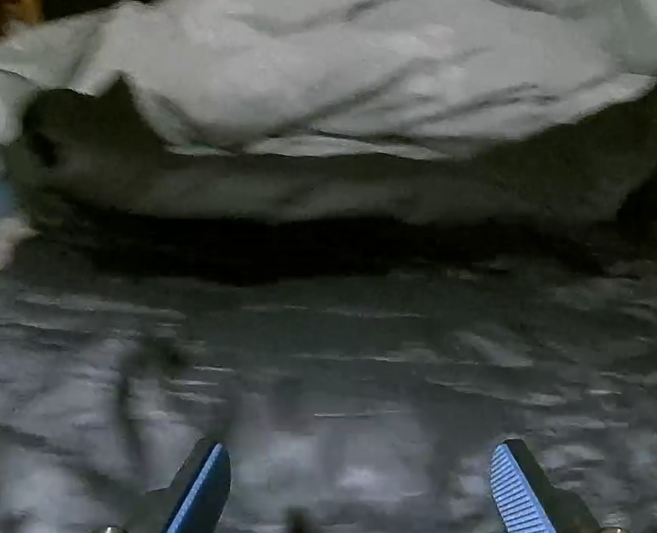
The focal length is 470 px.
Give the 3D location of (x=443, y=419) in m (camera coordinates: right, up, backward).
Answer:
(0.046, -0.061, -0.174)

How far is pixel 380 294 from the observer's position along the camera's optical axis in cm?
25.8

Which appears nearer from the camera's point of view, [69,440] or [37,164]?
[69,440]

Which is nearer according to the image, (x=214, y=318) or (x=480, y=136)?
(x=214, y=318)

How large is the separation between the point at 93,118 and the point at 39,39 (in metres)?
0.49

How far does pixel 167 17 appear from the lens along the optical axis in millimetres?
590

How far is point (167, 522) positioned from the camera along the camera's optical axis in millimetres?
73

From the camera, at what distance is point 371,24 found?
44.2 centimetres

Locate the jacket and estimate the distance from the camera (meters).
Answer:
(363,359), 0.214 meters

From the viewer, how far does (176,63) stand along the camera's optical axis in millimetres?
538

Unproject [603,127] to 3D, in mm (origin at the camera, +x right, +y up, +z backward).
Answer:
(165, 90, -240)

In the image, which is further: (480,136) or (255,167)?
(480,136)

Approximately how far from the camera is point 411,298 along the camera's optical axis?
0.818ft

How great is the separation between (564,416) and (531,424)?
0.01 m

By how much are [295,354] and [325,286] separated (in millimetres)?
61

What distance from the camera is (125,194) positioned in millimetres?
280

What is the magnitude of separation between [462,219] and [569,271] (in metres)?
0.07

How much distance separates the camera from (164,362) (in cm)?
23.4

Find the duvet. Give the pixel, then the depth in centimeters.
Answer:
(379, 41), 39.2 centimeters
